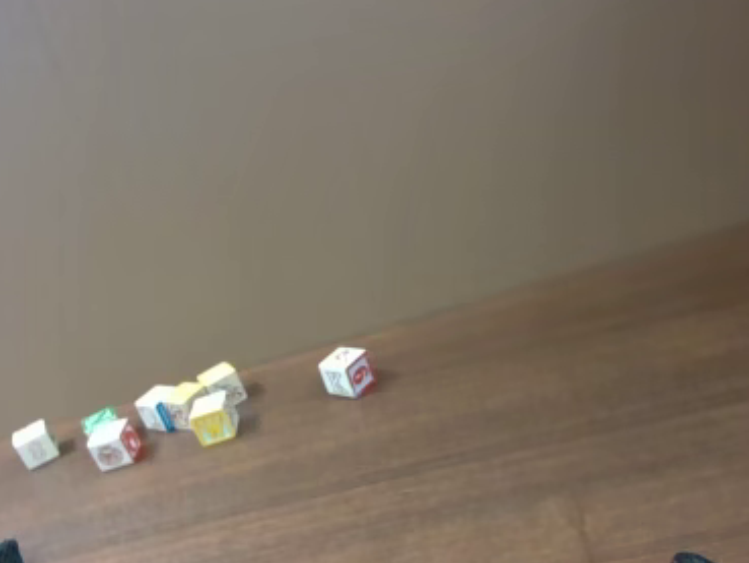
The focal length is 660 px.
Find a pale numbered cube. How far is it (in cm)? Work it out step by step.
Location: (112, 442)
Edge pixels: (89, 451), (138, 437)
Size in the image = √((138 − 89)² + (451 − 437)²) = 51 px
Real size ≈ 4.0 cm
Depth = focal length × real size / size in the image = 660 × 4.0 / 51 = 51.8 cm
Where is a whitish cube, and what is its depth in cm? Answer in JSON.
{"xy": [220, 377], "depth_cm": 58.4}
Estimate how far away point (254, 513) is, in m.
0.440
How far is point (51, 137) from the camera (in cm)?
57.4
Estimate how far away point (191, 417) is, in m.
0.536
